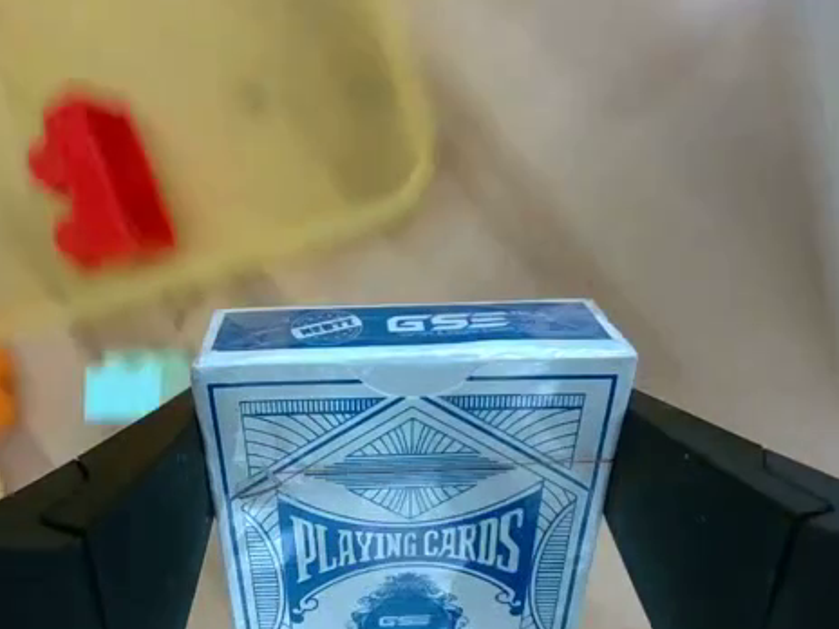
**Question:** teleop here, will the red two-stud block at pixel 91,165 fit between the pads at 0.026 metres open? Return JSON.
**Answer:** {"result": false}

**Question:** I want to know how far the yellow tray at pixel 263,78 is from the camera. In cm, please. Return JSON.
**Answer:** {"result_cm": 24.8}

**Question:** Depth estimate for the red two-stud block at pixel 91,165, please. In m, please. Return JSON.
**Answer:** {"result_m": 0.231}

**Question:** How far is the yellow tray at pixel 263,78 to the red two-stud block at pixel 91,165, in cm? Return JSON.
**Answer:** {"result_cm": 7.8}

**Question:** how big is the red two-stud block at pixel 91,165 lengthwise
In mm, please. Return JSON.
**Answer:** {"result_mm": 69}

